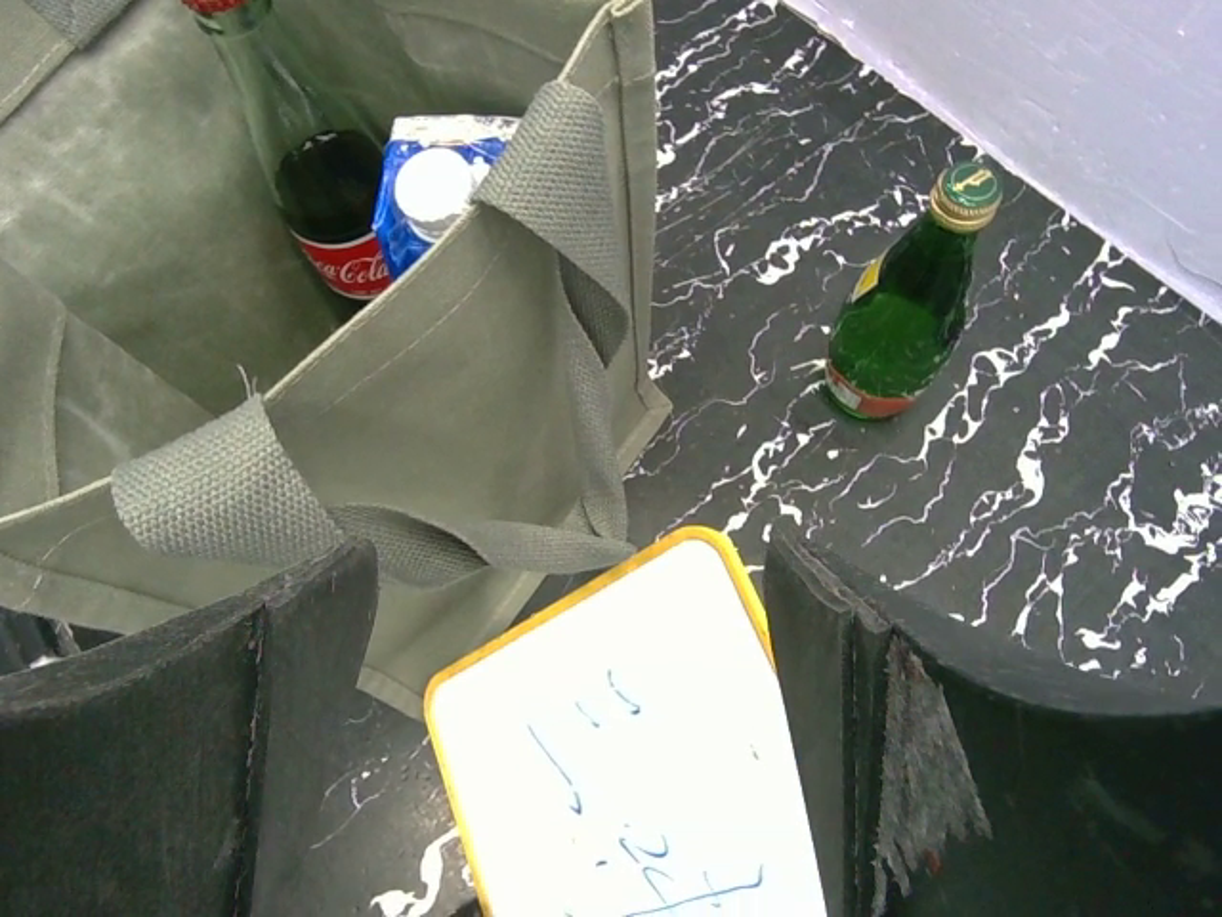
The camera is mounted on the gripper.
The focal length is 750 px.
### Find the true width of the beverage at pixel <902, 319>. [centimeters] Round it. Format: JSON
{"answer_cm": 6}

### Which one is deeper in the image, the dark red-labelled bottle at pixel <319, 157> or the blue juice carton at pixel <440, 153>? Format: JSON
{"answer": "dark red-labelled bottle"}

